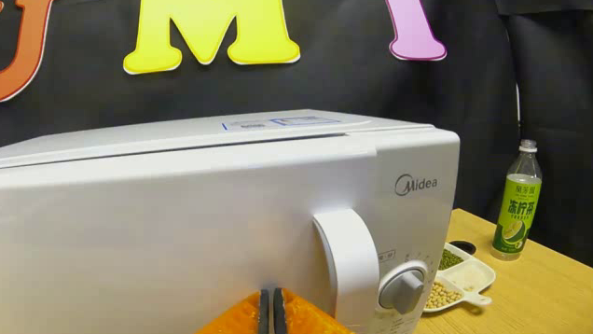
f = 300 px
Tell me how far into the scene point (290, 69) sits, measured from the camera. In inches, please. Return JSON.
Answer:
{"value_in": 22.4}
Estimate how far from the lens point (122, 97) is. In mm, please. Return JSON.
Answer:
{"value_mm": 465}
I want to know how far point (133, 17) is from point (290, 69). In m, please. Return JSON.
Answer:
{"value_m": 0.340}
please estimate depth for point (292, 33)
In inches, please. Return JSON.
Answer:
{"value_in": 22.0}
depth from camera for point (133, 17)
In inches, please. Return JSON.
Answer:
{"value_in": 17.4}
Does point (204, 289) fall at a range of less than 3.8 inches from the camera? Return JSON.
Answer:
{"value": false}
